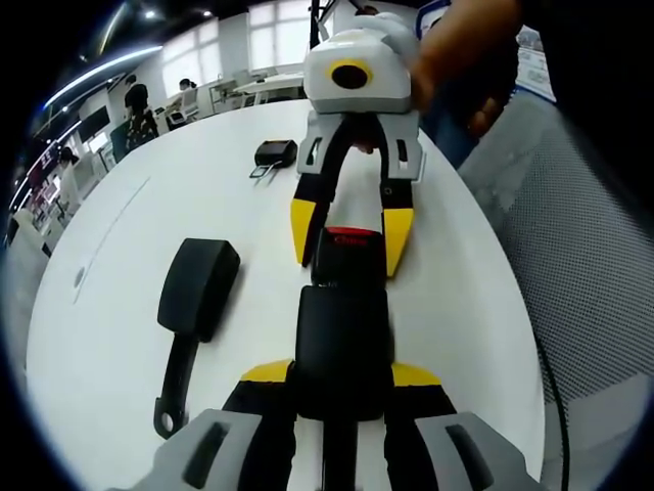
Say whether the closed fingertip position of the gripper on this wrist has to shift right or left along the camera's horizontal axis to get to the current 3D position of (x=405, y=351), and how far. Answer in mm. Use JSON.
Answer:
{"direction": "right", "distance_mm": 40}

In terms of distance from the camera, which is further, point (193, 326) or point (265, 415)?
point (193, 326)

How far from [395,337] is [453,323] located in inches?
1.81

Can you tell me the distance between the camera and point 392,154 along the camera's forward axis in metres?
0.14

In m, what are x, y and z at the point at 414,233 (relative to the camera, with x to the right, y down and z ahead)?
(0.070, -0.027, 0.189)

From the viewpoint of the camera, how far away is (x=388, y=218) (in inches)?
5.61

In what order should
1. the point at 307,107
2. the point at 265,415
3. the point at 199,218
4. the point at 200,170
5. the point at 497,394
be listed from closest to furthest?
the point at 265,415, the point at 497,394, the point at 199,218, the point at 200,170, the point at 307,107

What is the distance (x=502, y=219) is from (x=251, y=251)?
292mm

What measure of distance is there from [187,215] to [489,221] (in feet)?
1.27

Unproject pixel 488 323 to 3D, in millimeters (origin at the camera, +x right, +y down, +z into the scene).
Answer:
(119, 48, 136)

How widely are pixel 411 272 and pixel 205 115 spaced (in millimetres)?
4634

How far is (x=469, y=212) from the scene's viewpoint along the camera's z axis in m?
0.21

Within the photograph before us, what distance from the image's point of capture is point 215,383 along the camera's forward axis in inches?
4.40

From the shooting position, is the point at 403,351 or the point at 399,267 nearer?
the point at 403,351

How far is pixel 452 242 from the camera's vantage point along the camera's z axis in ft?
0.60

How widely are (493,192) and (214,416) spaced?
0.35m

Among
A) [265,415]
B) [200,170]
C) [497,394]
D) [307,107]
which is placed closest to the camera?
[265,415]

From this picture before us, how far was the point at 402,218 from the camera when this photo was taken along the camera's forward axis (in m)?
0.14

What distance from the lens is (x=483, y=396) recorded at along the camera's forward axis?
0.342 feet

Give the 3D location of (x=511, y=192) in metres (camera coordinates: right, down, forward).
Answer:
(0.221, -0.090, 0.200)

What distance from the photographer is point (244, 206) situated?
21.2 cm

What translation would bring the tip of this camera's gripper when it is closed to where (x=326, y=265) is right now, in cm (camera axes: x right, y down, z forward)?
(-1.1, -5.7, 2.5)

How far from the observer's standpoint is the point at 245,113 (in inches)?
19.39

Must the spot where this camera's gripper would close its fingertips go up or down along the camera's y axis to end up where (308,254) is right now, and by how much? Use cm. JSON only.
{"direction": "up", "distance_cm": 6.5}

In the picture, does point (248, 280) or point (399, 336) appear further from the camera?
point (248, 280)

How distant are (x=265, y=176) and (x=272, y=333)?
0.641 feet

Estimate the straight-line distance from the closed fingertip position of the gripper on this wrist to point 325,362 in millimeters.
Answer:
24
